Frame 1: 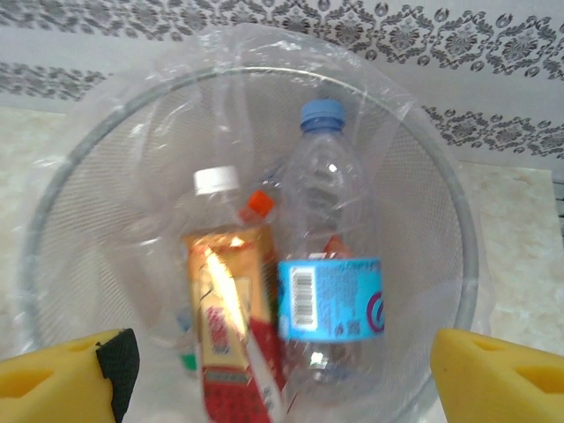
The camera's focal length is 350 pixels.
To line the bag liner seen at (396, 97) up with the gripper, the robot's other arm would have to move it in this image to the left.
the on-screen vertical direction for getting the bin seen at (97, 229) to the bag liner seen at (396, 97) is up
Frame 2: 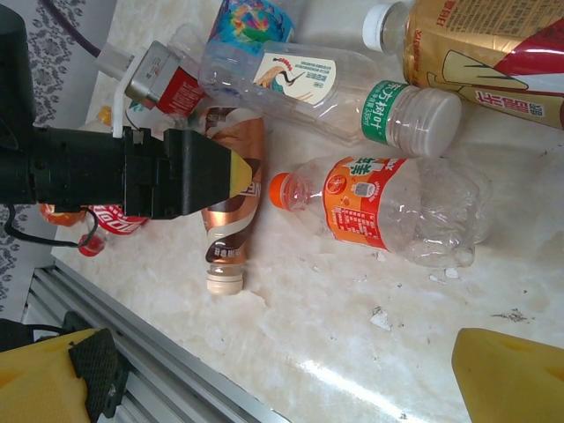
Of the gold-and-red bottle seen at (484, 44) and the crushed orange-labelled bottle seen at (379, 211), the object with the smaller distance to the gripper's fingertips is the crushed orange-labelled bottle.
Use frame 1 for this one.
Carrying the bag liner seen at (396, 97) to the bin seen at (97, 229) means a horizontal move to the left in the frame.
